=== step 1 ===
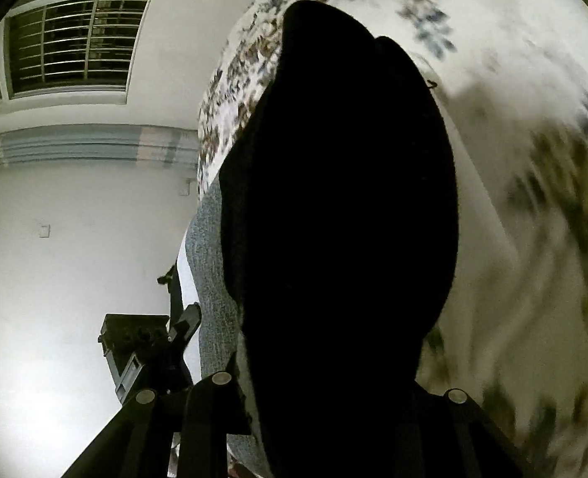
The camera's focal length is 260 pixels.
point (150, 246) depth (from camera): 6 ft
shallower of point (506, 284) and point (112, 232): point (506, 284)
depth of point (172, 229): 7 ft
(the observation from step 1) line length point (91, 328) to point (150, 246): 3 ft
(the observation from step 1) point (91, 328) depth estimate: 5 ft
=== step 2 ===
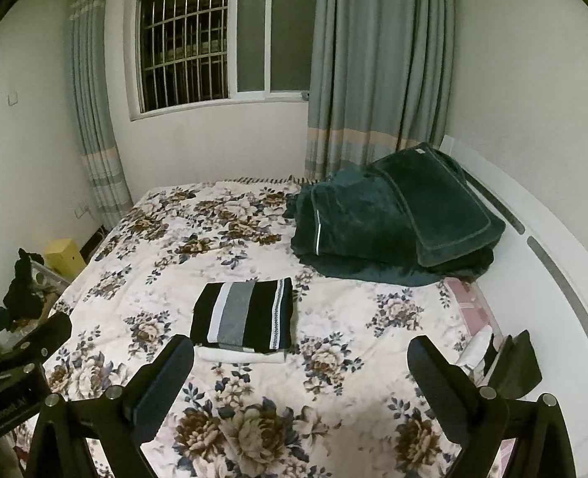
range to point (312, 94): 5 ft
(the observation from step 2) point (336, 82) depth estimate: 4 ft
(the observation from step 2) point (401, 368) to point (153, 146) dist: 7 ft
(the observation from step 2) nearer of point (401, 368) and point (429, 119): point (401, 368)
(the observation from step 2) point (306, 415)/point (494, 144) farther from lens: point (494, 144)
